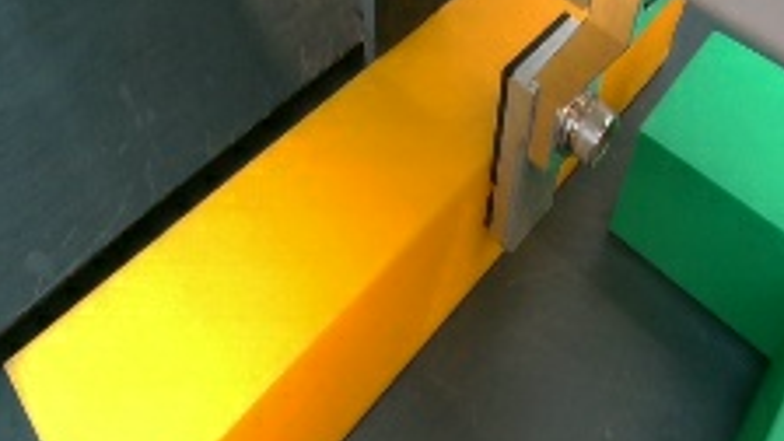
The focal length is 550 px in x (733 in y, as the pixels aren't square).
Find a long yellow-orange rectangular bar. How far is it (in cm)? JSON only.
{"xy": [183, 404], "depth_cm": 9.3}
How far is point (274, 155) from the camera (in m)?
0.120
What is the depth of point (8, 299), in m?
0.136
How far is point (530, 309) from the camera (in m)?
0.150
